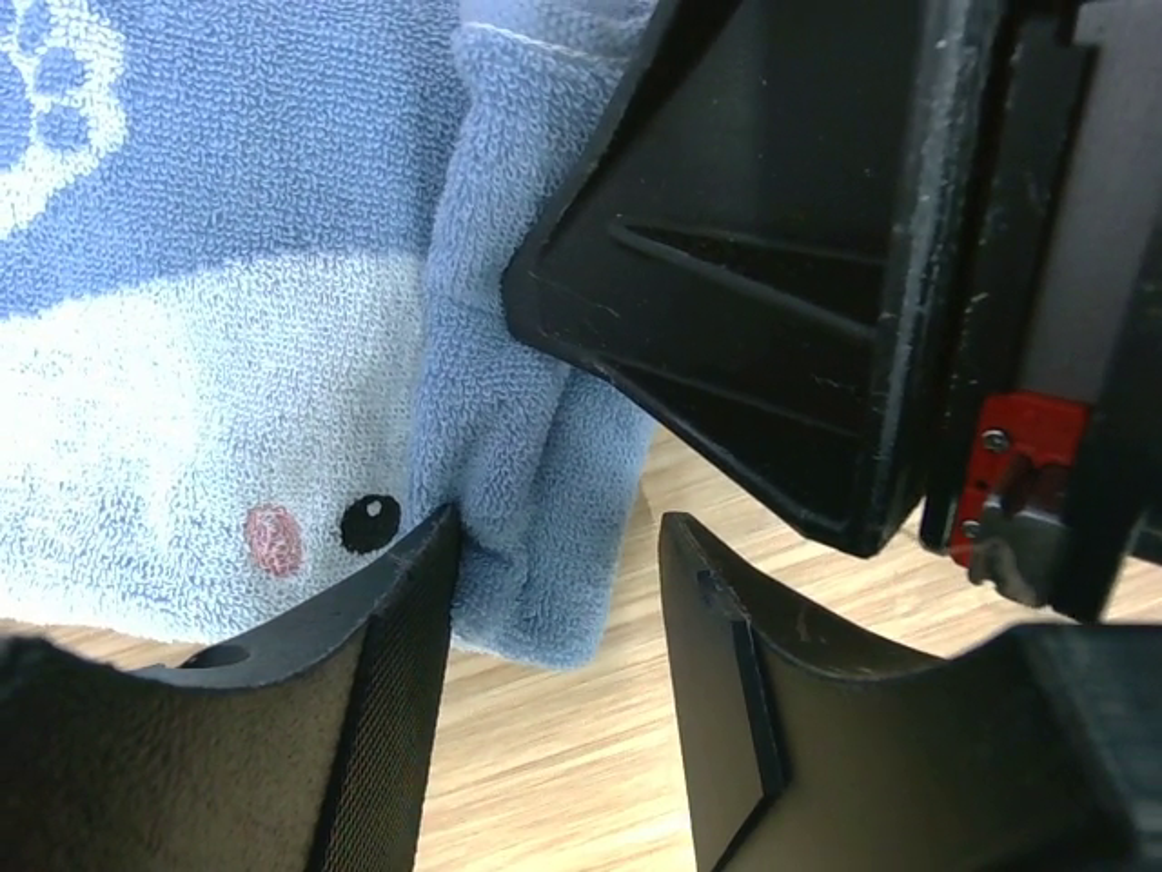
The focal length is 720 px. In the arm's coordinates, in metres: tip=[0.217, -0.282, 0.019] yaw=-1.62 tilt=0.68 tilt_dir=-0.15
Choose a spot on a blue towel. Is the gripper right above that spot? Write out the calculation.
Blue towel: pixel (267, 204)
Spot straight below the gripper: (566, 527)
Error right in the image ~ -0.052 m
Error up in the image ~ 0.063 m
Image right, in the arm's axes = (cos(yaw), sin(yaw)) = (cos(-1.62), sin(-1.62)) = (-0.049, -0.999)
Image up, in the arm's axes = (-sin(yaw), cos(yaw)) = (0.999, -0.049)
Move = error right * image right + error up * image up = -0.052 * (-0.049, -0.999) + 0.063 * (0.999, -0.049) = (0.065, 0.049) m
Goal = tip + move = (0.217, -0.282) + (0.065, 0.049) = (0.282, -0.233) m
Length of the move = sqrt(0.065**2 + 0.049**2) = 0.081 m
Lined up (within 0.02 m)? 0.081 >= 0.02, so no
